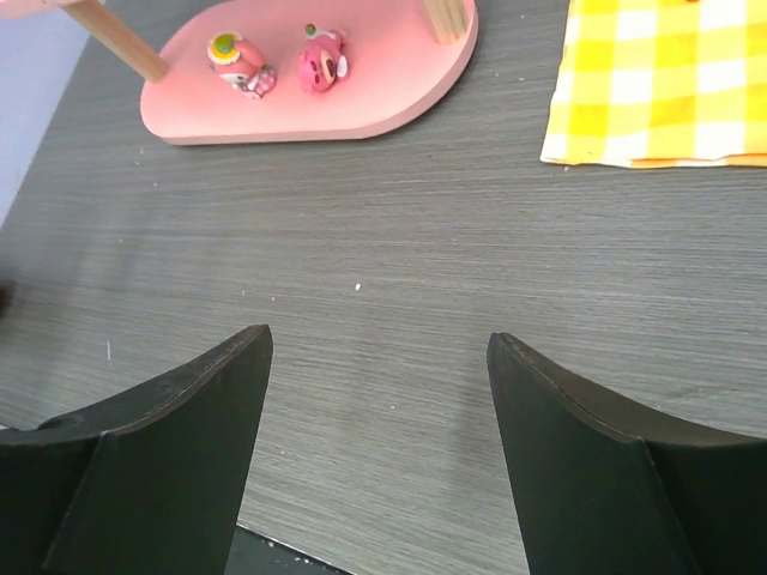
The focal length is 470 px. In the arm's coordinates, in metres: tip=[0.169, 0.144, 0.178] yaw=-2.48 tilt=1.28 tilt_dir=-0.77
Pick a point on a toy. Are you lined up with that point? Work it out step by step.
Toy: pixel (324, 65)
Going straight down, the gripper lands at: (498, 405)
Gap right in the image ~ -0.109 m
Gap up in the image ~ 0.275 m
Image right, in the arm's axes = (cos(yaw), sin(yaw)) = (cos(-2.48), sin(-2.48)) = (-0.789, -0.614)
Image up, in the arm's axes = (-sin(yaw), cos(yaw)) = (0.614, -0.789)
Move = gap right * image right + gap up * image up = -0.109 * (-0.789, -0.614) + 0.275 * (0.614, -0.789) = (0.255, -0.150) m
New position = tip + move = (0.169, 0.144) + (0.255, -0.150) = (0.424, -0.006) m
Length of the move = sqrt(0.255**2 + (-0.150)**2) = 0.296 m
Lined up (within 0.02 m)? 0.296 >= 0.02, so no
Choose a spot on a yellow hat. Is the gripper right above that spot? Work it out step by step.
Yellow hat: pixel (222, 53)
Going straight down, the gripper lands at: (498, 405)
Gap right in the image ~ -0.188 m
Gap up in the image ~ 0.289 m
Image right, in the arm's axes = (cos(yaw), sin(yaw)) = (cos(-2.48), sin(-2.48)) = (-0.789, -0.614)
Image up, in the arm's axes = (-sin(yaw), cos(yaw)) = (0.614, -0.789)
Move = gap right * image right + gap up * image up = -0.188 * (-0.789, -0.614) + 0.289 * (0.614, -0.789) = (0.326, -0.113) m
New position = tip + move = (0.169, 0.144) + (0.326, -0.113) = (0.495, 0.031) m
Length of the move = sqrt(0.326**2 + (-0.113)**2) = 0.345 m
Lined up (within 0.02 m)? 0.345 >= 0.02, so no
